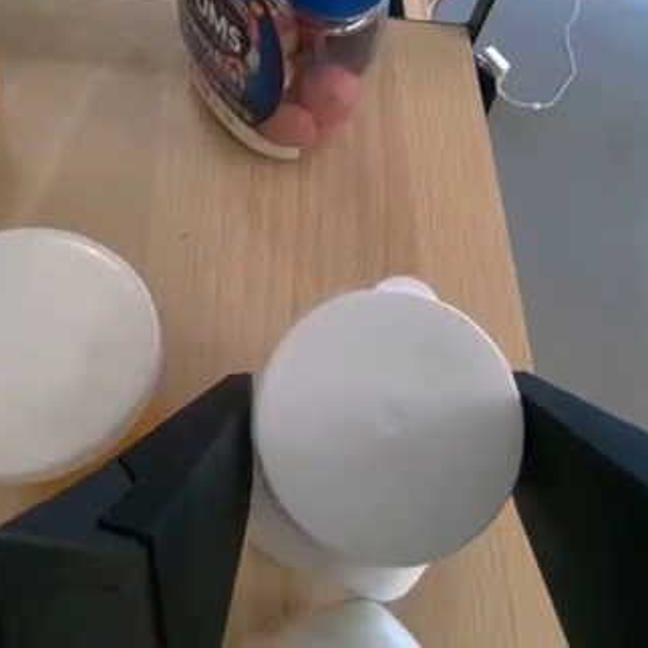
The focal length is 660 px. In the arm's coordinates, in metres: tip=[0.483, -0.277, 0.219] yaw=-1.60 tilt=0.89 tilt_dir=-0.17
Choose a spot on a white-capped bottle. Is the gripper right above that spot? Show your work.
White-capped bottle: pixel (387, 417)
Going straight down, the gripper lands at: (388, 397)
Offset right in the picture ≈ -0.006 m
Offset up in the picture ≈ -0.010 m
Picture right, in the arm's axes = (cos(yaw), sin(yaw)) = (cos(-1.60), sin(-1.60)) = (-0.029, -1.000)
Picture up, in the arm's axes = (-sin(yaw), cos(yaw)) = (1.000, -0.029)
Move = offset right × picture right + offset up × picture up = -0.006 × (-0.029, -1.000) + (-0.010) × (1.000, -0.029) = (-0.010, 0.006) m
Target = tip + move = (0.483, -0.277) + (-0.010, 0.006) = (0.473, -0.271) m
Length of the move = √((-0.010)² + 0.006²) = 0.012 m
Lined up (within 0.02 m)? 0.012 < 0.02, so yes
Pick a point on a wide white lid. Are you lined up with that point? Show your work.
Wide white lid: pixel (23, 345)
Going straight down, the gripper lands at: (388, 397)
Offset right in the picture ≈ -0.061 m
Offset up in the picture ≈ 0.007 m
Picture right, in the arm's axes = (cos(yaw), sin(yaw)) = (cos(-1.60), sin(-1.60)) = (-0.029, -1.000)
Picture up, in the arm's axes = (-sin(yaw), cos(yaw)) = (1.000, -0.029)
Move = offset right × picture right + offset up × picture up = -0.061 × (-0.029, -1.000) + 0.007 × (1.000, -0.029) = (0.009, 0.061) m
Target = tip + move = (0.483, -0.277) + (0.009, 0.061) = (0.492, -0.216) m
Length of the move = √(0.009² + 0.061²) = 0.062 m
Lined up (within 0.02 m)? 0.062 ≥ 0.02, so no
